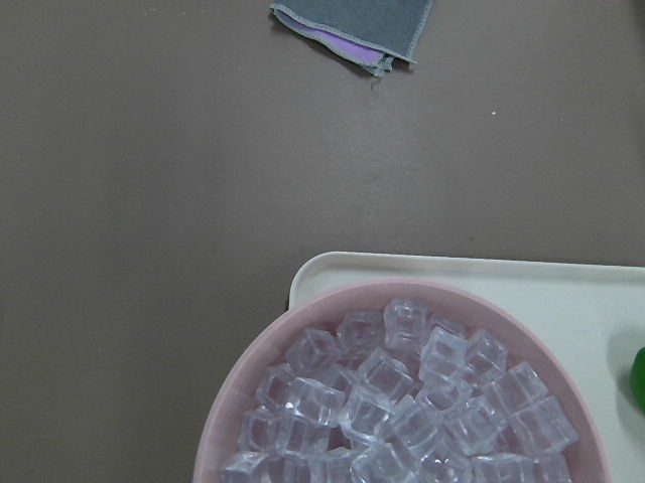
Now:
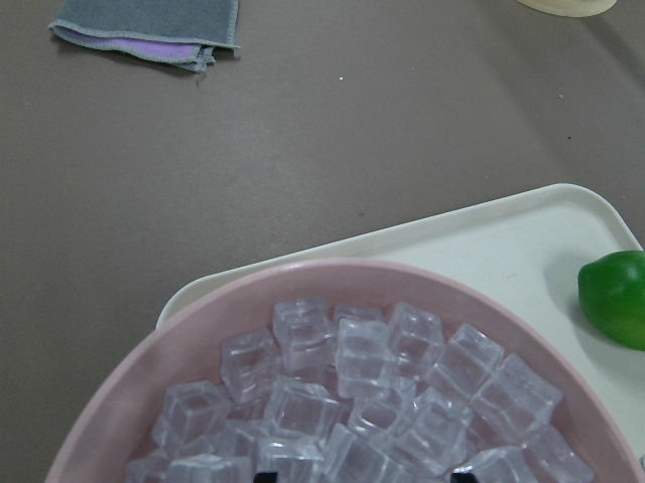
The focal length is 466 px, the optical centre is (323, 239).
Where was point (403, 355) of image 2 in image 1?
[471, 366]
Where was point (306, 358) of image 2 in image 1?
[401, 343]
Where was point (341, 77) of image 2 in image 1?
[493, 112]
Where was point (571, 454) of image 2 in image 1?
[569, 480]
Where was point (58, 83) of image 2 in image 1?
[266, 57]
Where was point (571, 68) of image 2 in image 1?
out of view
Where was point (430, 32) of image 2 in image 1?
[591, 90]
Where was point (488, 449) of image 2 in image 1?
[509, 452]
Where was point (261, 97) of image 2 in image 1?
[420, 112]
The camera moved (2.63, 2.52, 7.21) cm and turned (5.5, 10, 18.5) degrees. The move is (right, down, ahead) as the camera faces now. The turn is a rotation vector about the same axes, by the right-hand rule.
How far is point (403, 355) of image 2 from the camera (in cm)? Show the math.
Same point in image 1: (471, 366)
Lens distortion: small
With the camera's turn undone = (471, 366) rotated by (-5.5, -10, -18.5) degrees = (428, 367)
Disparity in x = 428 - 403 = 25 px
Pixels from centre = 428 - 323 = 105 px
Depth = (focal length * move right - pixels from centre * move ahead) / disparity = (466 * 2.63 - 105 * 7.21) / 25 = (1225.58 - 757.05) / 25 = 468.53 / 25 = 18.7 cm
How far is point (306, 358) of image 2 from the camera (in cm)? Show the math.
Same point in image 1: (401, 343)
Lens distortion: small
With the camera's turn undone = (401, 343) rotated by (-5.5, -10, -18.5) degrees = (357, 370)
Disparity in x = 357 - 306 = 51 px
Pixels from centre = 357 - 323 = 34 px
Depth = (focal length * move right - pixels from centre * move ahead) / disparity = (466 * 2.63 - 34 * 7.21) / 51 = (1225.58 - 245.14) / 51 = 980.44 / 51 = 19.2 cm
